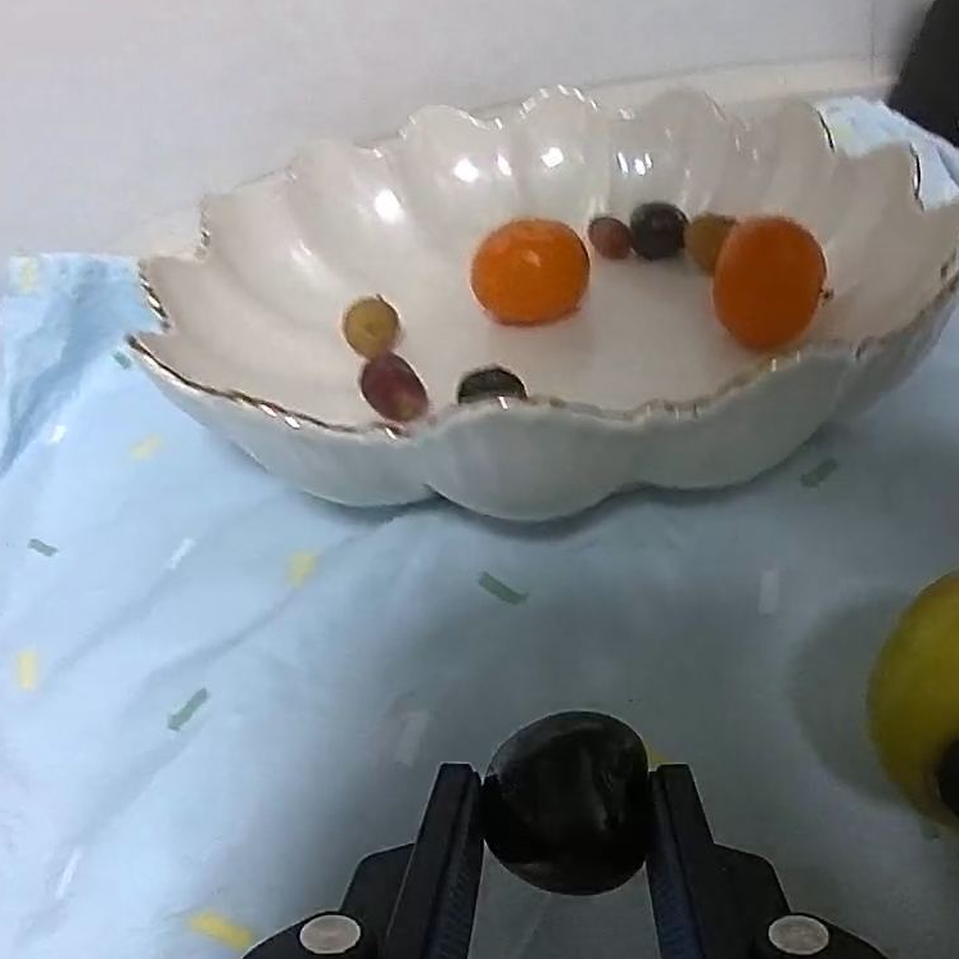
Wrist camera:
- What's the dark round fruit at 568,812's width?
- 2.6 cm
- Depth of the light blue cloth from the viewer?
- 19.4 cm
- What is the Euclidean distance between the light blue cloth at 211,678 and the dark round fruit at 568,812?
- 12.7 cm
